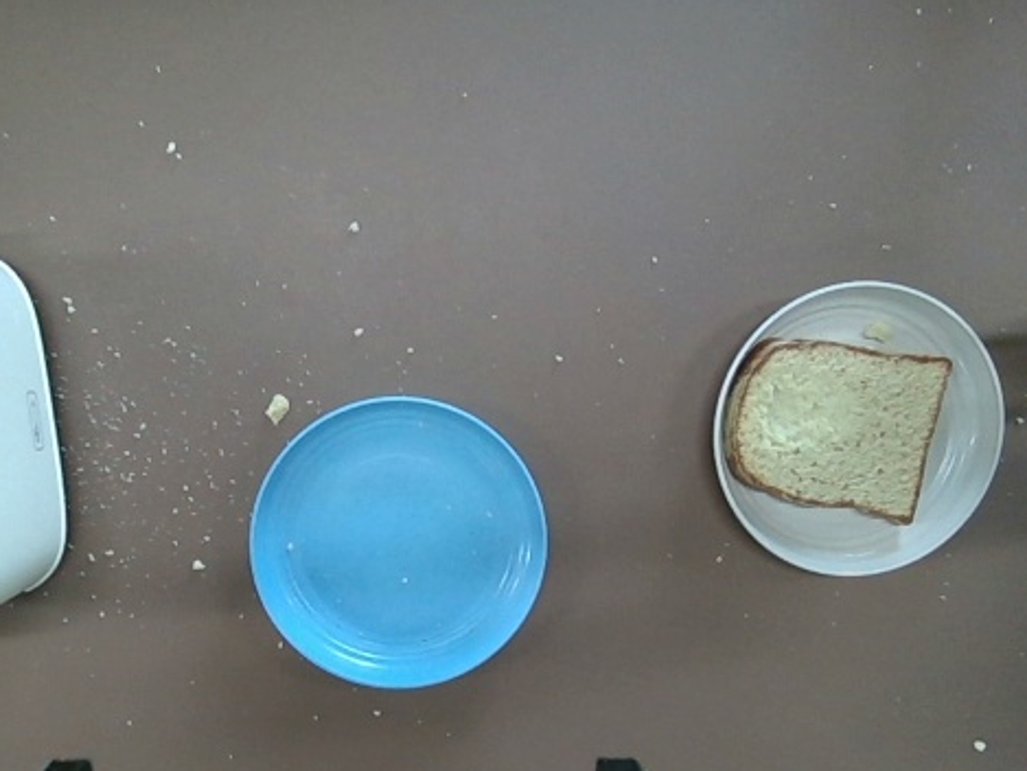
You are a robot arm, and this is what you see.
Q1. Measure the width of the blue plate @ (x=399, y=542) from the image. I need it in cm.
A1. roughly 20.0 centimetres

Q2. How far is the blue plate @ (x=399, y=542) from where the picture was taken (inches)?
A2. Depth: 23.0 inches.

